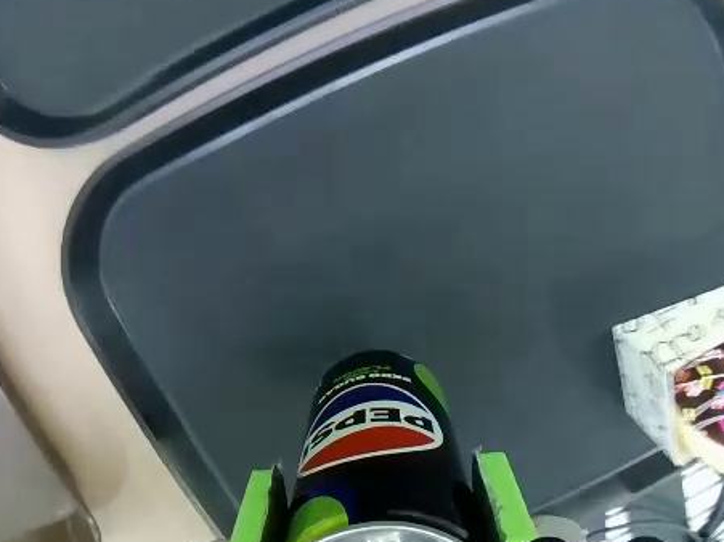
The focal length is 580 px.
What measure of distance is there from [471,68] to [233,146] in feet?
0.342

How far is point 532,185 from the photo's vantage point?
24.5cm

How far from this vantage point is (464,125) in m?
0.238

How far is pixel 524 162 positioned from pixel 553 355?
9.1cm

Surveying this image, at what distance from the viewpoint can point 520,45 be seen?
9.06 inches

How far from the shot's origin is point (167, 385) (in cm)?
26.0

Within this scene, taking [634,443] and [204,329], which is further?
[634,443]

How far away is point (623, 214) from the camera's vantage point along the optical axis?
0.249 metres

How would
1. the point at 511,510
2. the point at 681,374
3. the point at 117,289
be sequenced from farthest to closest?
the point at 117,289, the point at 681,374, the point at 511,510

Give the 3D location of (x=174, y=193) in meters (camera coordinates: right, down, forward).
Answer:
(-0.080, -0.034, 0.239)

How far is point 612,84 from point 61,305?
271 mm

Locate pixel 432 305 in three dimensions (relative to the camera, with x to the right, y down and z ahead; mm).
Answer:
(31, 15, 256)

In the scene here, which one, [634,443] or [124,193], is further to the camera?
[634,443]

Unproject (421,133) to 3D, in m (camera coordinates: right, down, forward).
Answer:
(0.025, -0.057, 0.238)

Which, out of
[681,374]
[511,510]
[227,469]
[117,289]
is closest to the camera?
[511,510]

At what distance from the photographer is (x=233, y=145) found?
236 millimetres

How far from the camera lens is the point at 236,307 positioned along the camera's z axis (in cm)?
25.2

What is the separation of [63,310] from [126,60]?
11.9 cm

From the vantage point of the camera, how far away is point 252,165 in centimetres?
23.8

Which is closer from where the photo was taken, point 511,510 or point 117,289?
point 511,510

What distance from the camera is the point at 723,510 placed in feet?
1.594

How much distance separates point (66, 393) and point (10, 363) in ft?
0.113

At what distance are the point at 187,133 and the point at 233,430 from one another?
0.139 meters
